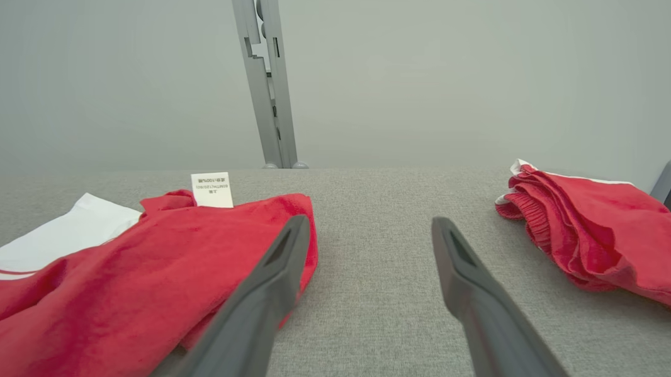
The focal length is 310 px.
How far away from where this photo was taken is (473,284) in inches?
2.90

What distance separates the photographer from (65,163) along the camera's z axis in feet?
2.506

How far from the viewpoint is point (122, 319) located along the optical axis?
0.173m

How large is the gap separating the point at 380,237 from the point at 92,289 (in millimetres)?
204

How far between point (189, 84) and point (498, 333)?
2.376 ft

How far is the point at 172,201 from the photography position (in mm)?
231

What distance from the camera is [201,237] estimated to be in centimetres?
20.1

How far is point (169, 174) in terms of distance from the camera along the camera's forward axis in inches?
16.73

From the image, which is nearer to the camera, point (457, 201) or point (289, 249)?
point (289, 249)

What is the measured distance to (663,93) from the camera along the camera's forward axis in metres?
0.610

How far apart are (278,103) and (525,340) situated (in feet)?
2.186

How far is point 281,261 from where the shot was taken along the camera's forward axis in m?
0.086

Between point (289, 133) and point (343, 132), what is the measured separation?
0.121m

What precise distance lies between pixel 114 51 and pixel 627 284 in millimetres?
836

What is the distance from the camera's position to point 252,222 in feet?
0.711

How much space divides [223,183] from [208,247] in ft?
0.213

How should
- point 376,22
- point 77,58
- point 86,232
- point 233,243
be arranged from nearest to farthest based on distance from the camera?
point 233,243 → point 86,232 → point 376,22 → point 77,58

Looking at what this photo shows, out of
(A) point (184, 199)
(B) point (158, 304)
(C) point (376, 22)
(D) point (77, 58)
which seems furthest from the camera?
(D) point (77, 58)

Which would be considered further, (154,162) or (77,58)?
(154,162)

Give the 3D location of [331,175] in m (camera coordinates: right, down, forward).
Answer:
(-0.005, -0.016, 0.406)

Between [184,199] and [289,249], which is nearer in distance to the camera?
[289,249]

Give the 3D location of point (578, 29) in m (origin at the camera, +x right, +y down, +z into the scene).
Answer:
(0.471, -0.310, 0.565)

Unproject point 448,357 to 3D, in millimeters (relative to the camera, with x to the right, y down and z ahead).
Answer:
(69, 104, 180)
